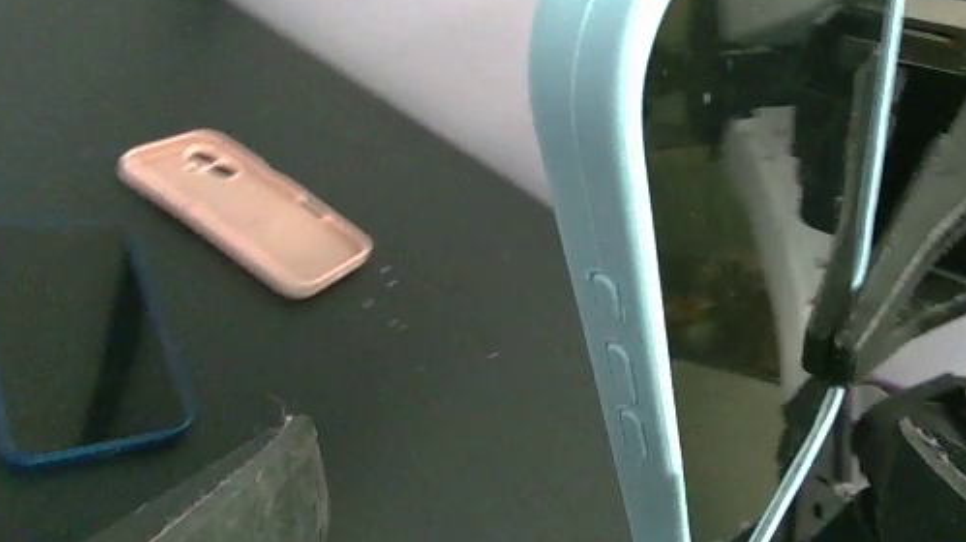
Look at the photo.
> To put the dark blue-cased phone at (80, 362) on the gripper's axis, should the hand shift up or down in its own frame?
Move down.
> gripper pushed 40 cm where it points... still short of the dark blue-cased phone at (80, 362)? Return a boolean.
false
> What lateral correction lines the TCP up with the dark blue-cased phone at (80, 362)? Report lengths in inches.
About 9.5 in left.
